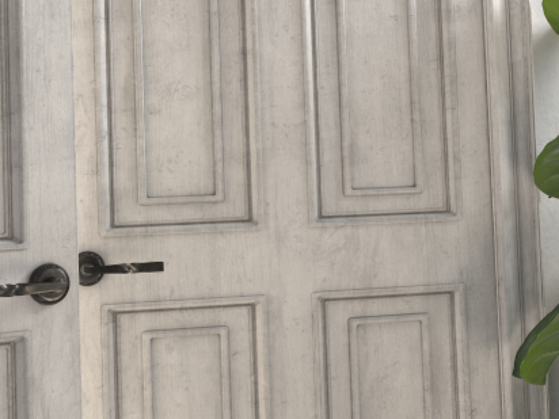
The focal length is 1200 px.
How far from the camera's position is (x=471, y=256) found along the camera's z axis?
296 cm

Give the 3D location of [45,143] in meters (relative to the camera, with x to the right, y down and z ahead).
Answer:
(-0.45, -0.13, 2.38)

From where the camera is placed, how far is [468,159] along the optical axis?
2.95m

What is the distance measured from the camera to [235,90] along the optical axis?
2890 mm

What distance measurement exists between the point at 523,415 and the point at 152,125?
3.78 ft

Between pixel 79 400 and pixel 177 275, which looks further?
pixel 177 275

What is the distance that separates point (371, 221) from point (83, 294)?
2.28 ft

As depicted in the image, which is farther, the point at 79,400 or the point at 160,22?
the point at 160,22

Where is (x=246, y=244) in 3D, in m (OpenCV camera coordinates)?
(-0.08, 0.08, 2.88)

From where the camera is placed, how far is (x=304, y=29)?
2887mm

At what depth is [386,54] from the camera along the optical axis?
294cm

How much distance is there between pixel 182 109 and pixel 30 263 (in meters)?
0.66

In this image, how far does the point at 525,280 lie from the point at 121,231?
3.27ft

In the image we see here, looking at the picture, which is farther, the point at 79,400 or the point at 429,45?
the point at 429,45

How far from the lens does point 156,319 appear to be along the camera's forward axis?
287 cm

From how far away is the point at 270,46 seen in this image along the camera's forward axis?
288cm

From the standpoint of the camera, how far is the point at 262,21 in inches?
113

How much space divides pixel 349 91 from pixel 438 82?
0.23m

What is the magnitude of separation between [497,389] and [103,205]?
105cm

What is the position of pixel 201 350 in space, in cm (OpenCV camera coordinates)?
(-18, 33, 289)

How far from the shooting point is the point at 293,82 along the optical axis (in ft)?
9.48
